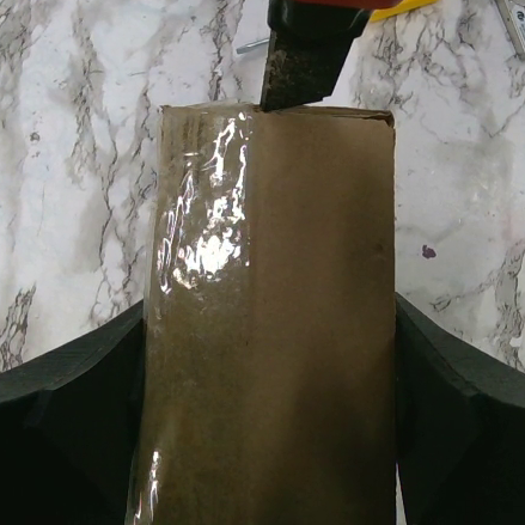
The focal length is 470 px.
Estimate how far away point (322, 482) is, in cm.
10.6
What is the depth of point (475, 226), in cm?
30.1
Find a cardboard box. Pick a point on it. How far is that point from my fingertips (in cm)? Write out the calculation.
Where the fingertips would meet: at (275, 303), depth ≈ 14.9 cm
Cardboard box: at (267, 422), depth ≈ 10.6 cm
Ahead = object depth − fingertip depth = 10.6 − 14.9 = -4.3 cm
Right of the fingertips ≈ 0.0 cm
Down from the fingertips ≈ 2.2 cm
Straight-line distance = √(ahead² + right² + down²) = √((-4.3)² + 0.0² + 2.2²) = 4.8 cm
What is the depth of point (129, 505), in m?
0.104
